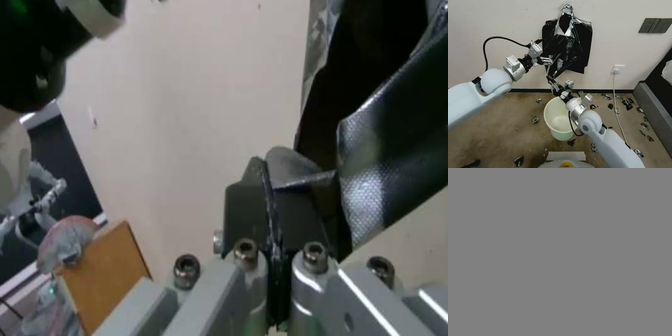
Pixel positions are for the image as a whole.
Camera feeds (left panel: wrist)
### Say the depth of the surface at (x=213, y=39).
approx. 53.8 centimeters

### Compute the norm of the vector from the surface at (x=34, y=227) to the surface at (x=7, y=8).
approx. 286.7 centimeters

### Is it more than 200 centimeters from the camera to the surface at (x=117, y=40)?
no

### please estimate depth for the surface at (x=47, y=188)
approx. 268.4 centimeters

